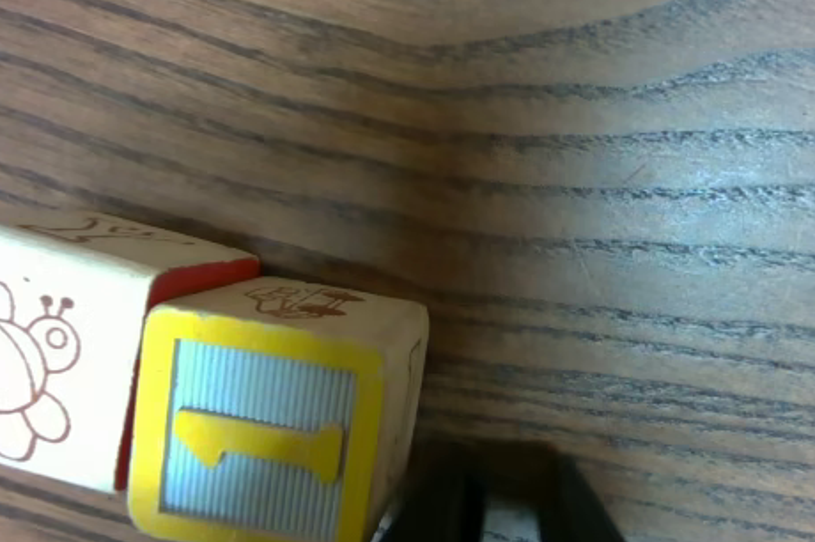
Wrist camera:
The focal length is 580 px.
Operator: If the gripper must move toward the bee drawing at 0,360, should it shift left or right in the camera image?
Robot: Left.
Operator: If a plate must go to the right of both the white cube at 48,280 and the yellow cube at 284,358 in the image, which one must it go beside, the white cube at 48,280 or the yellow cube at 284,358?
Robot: The yellow cube.
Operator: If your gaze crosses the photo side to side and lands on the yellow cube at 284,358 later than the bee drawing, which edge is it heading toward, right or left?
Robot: Right.
